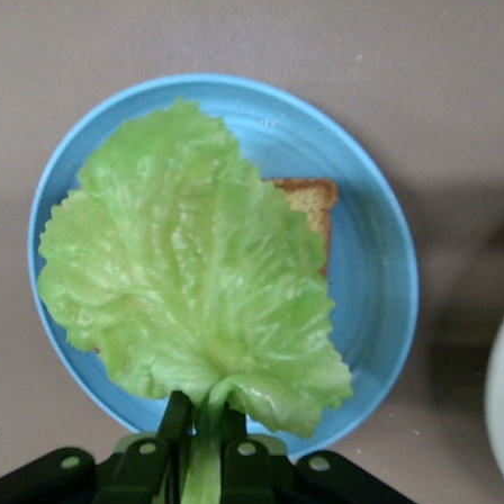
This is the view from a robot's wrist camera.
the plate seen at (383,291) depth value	7.8 inches
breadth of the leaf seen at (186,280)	4.8 inches
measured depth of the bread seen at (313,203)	7.7 inches
